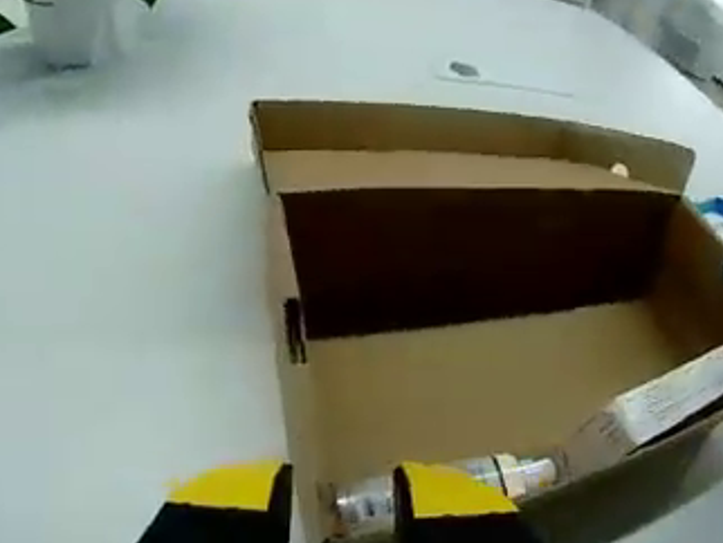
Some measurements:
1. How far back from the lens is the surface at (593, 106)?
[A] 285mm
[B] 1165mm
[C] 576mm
C
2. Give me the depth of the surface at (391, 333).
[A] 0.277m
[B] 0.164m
A
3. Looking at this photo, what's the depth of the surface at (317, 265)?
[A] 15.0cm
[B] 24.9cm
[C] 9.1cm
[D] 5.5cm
B
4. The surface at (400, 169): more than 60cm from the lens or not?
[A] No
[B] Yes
A
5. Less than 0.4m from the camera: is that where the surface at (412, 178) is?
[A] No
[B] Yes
B
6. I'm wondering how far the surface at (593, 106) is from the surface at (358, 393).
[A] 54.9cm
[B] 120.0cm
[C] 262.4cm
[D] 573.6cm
A
